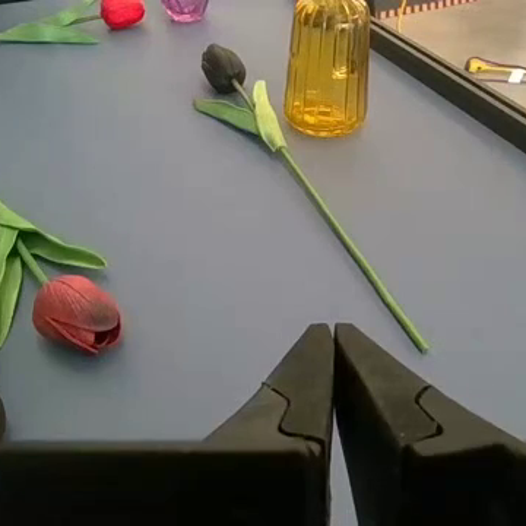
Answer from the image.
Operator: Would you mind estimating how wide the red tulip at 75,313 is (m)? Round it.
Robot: roughly 0.03 meters
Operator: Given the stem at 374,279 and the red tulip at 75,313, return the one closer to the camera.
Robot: the red tulip
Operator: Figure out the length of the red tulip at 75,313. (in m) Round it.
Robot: roughly 0.04 meters
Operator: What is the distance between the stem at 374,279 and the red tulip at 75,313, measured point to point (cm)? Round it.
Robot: roughly 16 centimeters
